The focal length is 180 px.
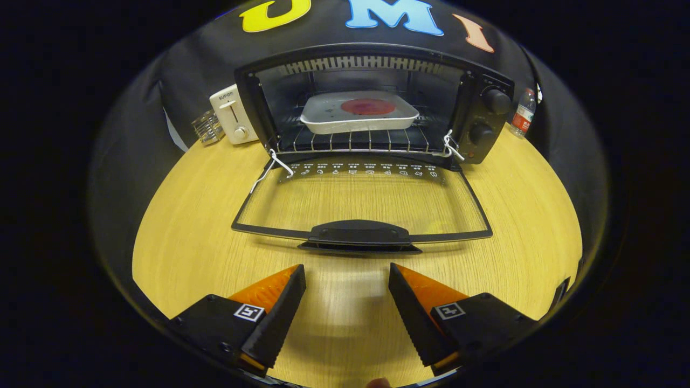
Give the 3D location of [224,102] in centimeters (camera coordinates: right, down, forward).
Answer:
(-23.2, -21.0, 21.2)

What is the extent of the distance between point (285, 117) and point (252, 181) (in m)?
0.125

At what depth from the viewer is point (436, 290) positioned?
0.094 meters

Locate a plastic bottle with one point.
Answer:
(523, 113)

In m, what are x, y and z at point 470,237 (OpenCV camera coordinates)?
(0.108, 0.037, 0.129)

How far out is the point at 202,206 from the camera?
224 mm

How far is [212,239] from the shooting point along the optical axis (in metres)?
0.188

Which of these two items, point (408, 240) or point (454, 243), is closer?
point (408, 240)

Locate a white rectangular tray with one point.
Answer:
[358, 116]

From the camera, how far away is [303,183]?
0.744ft

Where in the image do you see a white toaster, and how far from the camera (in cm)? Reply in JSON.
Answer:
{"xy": [233, 114], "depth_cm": 23.9}

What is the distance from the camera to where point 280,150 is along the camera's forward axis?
8.72 inches

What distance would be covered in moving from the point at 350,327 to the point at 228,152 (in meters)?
0.411

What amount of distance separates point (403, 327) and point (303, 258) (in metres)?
0.133

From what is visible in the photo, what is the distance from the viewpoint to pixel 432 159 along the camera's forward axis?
0.198 meters

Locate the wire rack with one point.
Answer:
[356,141]

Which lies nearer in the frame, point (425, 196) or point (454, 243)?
point (454, 243)

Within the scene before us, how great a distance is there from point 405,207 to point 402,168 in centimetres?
6.7

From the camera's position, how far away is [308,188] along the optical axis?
22.2 cm

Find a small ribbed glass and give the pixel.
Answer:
(207,127)

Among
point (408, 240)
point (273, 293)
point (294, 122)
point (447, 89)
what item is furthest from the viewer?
point (294, 122)

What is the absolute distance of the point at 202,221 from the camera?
20.7cm
